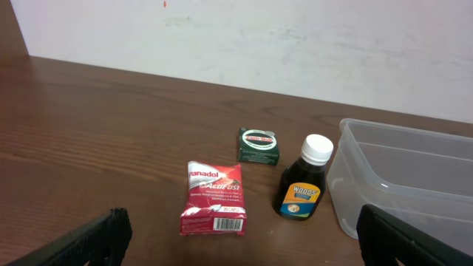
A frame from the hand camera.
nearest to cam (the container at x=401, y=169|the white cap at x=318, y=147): white cap
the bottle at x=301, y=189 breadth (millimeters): 46
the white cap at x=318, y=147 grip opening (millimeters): 28
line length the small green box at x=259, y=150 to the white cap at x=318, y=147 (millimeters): 137
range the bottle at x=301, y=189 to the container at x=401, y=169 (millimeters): 204
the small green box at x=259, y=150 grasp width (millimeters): 62
